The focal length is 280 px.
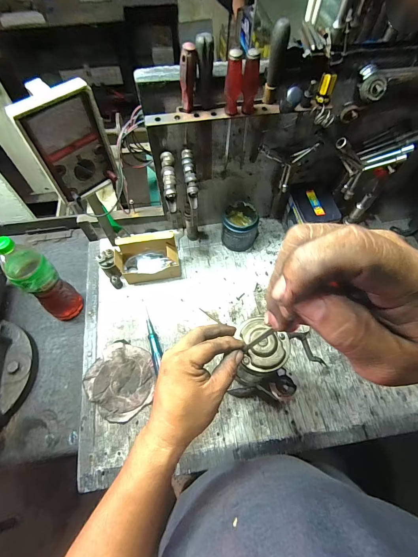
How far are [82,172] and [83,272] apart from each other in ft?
1.13

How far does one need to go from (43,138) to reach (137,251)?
30.6 centimetres

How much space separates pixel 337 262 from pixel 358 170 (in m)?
0.60

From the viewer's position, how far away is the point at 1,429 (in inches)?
23.11

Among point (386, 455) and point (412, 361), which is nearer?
point (412, 361)

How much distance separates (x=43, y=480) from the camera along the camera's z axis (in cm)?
113.2

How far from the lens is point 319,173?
0.68 metres

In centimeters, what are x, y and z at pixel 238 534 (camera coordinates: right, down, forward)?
(2.9, 24.9, 27.4)

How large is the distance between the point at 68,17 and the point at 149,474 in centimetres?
275.2

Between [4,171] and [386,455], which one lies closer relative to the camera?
[4,171]

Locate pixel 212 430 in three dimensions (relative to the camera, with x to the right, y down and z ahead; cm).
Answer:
(0.8, 30.9, 57.1)

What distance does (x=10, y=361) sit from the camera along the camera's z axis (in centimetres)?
62.2

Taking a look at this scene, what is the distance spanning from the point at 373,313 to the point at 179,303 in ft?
1.92

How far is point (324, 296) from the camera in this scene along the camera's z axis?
14.3 cm

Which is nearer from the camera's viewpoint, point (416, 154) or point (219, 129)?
point (219, 129)

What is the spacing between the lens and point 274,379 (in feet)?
1.52

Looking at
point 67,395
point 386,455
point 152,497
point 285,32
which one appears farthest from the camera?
point 386,455

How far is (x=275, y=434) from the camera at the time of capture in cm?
56.9

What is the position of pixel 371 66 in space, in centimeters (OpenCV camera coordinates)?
(27.2, -35.5, 47.2)

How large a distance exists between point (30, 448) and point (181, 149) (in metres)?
0.69

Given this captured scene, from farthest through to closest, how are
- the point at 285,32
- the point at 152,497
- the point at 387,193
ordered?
the point at 387,193 > the point at 285,32 > the point at 152,497

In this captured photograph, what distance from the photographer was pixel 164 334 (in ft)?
2.16

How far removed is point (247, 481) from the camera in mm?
345
